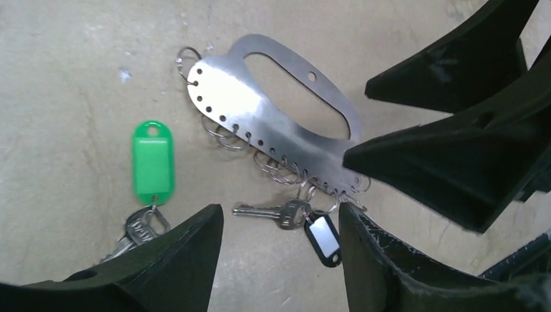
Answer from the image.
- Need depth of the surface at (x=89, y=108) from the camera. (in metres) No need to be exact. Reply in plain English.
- The distance from the camera to the surface at (x=89, y=108) is 0.19 m.
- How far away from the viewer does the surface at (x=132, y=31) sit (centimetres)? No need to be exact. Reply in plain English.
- The surface at (x=132, y=31) sits 20 cm from the camera.
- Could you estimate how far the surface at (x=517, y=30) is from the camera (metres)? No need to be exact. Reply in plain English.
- Seen from the camera, the surface at (x=517, y=30) lies at a depth of 0.17 m.
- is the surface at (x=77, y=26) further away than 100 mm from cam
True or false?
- true
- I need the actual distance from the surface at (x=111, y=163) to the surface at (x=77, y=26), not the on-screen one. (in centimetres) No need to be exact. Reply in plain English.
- Straight-line distance, the surface at (x=111, y=163) to the surface at (x=77, y=26): 8 cm.
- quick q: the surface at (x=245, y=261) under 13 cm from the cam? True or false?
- false
